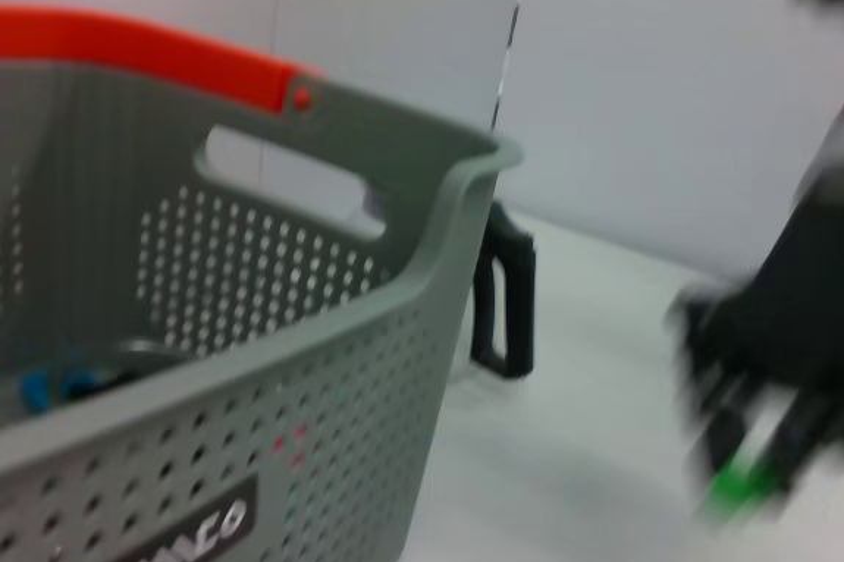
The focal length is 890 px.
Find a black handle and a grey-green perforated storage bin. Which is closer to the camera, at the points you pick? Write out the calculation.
Black handle: pixel (507, 304), depth ≈ 52.3 cm
Grey-green perforated storage bin: pixel (222, 399), depth ≈ 22.3 cm
Comparison: 22.3 < 52.3
Answer: grey-green perforated storage bin
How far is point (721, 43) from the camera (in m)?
0.83
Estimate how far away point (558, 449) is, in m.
0.51
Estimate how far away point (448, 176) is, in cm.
28.7
